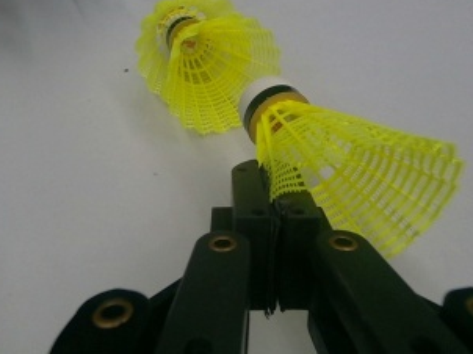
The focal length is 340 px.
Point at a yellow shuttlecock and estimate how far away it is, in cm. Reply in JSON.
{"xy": [205, 47], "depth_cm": 21.3}
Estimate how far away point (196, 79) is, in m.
0.21
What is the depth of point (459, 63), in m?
0.26
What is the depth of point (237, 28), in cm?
18.4
